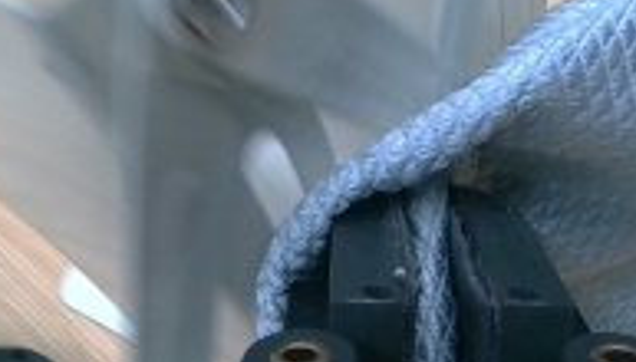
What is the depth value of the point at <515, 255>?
8.5 centimeters from the camera.
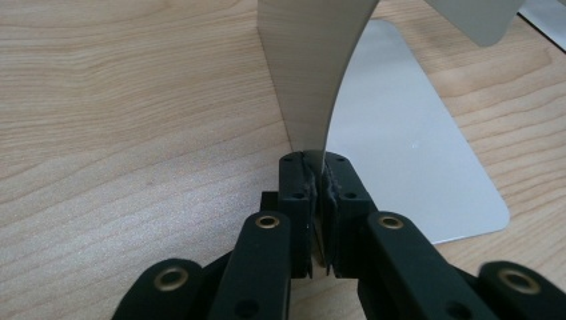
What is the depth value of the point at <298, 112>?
9.8 centimeters from the camera.
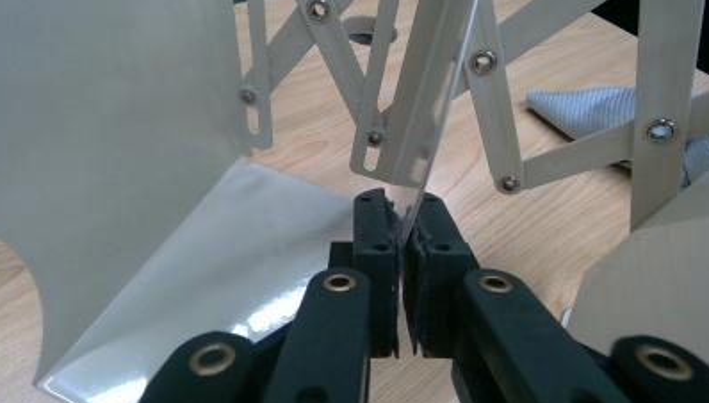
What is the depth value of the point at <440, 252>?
7.8 centimeters from the camera.
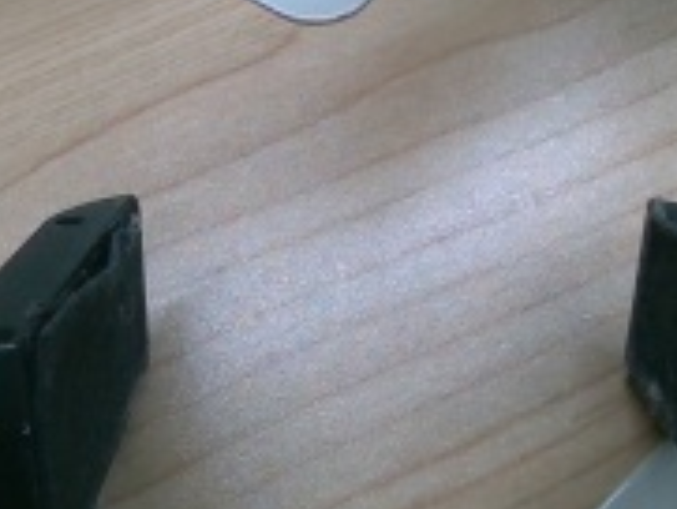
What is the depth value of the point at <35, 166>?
11.9 centimeters from the camera.
